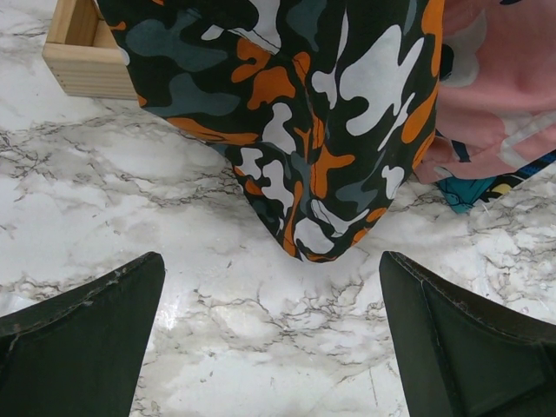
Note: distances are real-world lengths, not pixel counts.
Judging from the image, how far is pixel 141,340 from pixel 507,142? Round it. roughly 0.25 meters
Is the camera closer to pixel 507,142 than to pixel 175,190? yes
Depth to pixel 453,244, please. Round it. About 0.36 meters from the camera.
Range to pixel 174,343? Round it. I'd estimate 0.30 meters.
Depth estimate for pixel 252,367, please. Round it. I'd say 0.30 meters.
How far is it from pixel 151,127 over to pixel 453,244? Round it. They're about 0.32 meters apart.
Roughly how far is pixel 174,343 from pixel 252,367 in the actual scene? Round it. 0.07 meters
